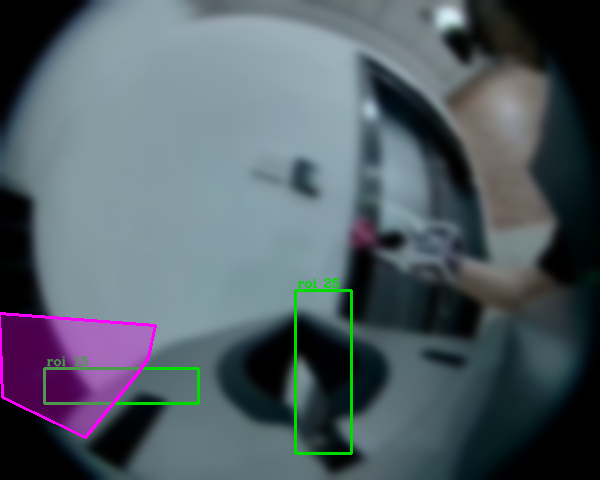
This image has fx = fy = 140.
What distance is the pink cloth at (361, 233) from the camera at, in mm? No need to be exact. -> Approx. 310 mm
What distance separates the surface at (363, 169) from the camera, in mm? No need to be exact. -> Approx. 391 mm
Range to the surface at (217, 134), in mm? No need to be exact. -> Approx. 316 mm
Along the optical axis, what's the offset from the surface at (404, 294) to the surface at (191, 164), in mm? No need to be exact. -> Approx. -372 mm
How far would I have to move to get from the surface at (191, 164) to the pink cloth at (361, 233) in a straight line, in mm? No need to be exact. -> Approx. 456 mm
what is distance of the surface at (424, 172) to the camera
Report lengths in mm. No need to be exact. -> Approx. 864 mm
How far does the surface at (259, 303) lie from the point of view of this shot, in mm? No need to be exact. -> Approx. 304 mm
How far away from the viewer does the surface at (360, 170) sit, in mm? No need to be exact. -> Approx. 403 mm
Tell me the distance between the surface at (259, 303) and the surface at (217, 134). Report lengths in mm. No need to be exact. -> Approx. 463 mm
